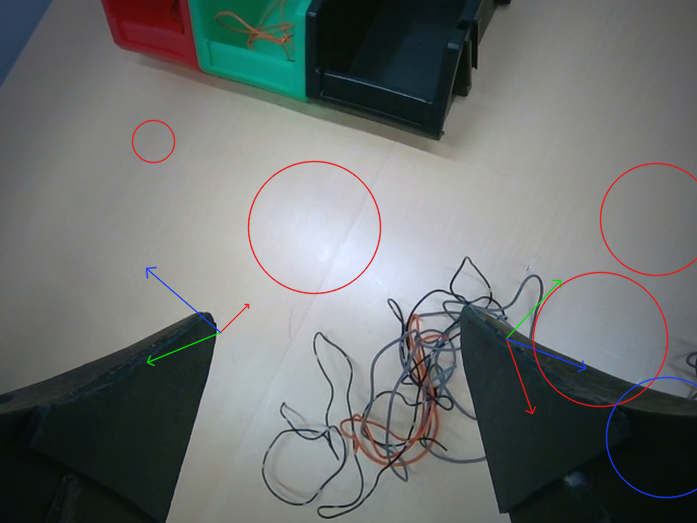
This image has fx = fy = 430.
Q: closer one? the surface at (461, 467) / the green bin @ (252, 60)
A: the surface at (461, 467)
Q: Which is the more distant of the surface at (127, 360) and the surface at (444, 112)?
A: the surface at (444, 112)
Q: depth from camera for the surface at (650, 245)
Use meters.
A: 0.292 m
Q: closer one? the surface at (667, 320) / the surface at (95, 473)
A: the surface at (95, 473)
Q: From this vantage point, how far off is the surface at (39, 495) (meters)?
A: 0.067 m
